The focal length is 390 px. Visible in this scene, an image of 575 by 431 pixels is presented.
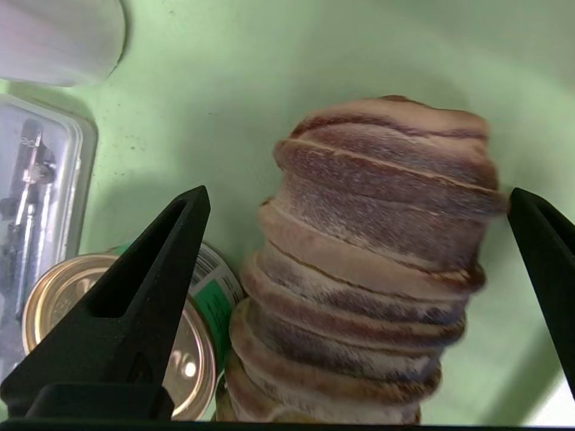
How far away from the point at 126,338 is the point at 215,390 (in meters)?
0.069

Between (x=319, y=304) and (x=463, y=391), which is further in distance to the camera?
(x=463, y=391)

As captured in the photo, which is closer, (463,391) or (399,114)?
(399,114)

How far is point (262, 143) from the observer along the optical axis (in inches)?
5.62

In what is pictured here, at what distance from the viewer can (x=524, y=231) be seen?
0.359ft

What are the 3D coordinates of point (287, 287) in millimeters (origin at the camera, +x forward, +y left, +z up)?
(105, 0, -19)

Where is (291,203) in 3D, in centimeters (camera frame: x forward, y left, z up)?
(10.5, -0.1, 0.3)

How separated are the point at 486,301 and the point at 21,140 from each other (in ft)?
0.609

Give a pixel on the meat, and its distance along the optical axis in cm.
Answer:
(368, 264), 9.6 cm

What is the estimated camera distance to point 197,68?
142 millimetres

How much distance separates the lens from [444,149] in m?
0.098

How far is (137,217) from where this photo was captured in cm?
15.8

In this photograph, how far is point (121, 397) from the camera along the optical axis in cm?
6.4

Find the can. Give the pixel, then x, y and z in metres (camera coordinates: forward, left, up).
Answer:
[194, 349], at (0.125, 0.029, -0.042)

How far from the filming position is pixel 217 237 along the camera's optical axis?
0.501ft

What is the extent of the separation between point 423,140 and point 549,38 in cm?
6.3

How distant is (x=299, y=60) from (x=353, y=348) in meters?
0.096

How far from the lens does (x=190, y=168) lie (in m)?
0.150
